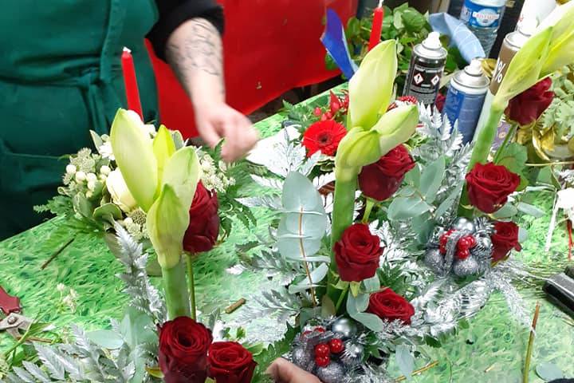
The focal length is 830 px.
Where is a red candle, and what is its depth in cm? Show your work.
Pixel: (131, 83)
Edge pixels: (124, 47), (142, 120)
Span in pixels = sqrt((142 - 124)^2 + (120 - 47)^2) = 75 px
Actual span: about 12.0 cm
Distance = focal length * actual span / span in pixels = 830 * 12.0 / 75 = 132.8 cm
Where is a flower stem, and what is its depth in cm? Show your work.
Pixel: (341, 222)
Edge pixels: (332, 300), (347, 180)
Span in pixels = sqrt((347 - 332)^2 + (300 - 180)^2) = 121 px
Actual span: about 16.4 cm
Distance = focal length * actual span / span in pixels = 830 * 16.4 / 121 = 112.5 cm
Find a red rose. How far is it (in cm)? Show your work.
Pixel: (202, 222)
Edge pixels: (198, 252), (206, 189)
Span in pixels = sqrt((206 - 198)^2 + (252 - 189)^2) = 64 px
Actual span: about 8.0 cm
Distance = focal length * actual span / span in pixels = 830 * 8.0 / 64 = 103.8 cm
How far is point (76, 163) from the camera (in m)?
1.496
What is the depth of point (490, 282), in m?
1.315
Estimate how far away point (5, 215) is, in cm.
190.1
